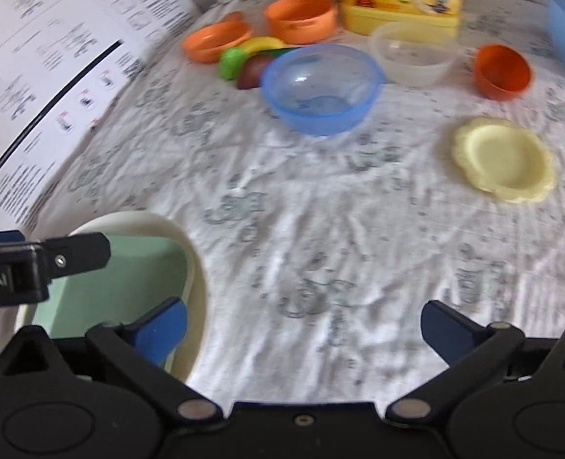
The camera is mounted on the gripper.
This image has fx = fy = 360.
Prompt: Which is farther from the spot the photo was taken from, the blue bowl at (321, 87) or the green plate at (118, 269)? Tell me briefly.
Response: The blue bowl is further.

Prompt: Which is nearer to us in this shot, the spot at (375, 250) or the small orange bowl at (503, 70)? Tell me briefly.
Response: It looks like the spot at (375, 250) is nearer.

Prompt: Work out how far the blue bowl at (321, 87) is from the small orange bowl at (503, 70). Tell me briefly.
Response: Straight line: 19.7 centimeters.

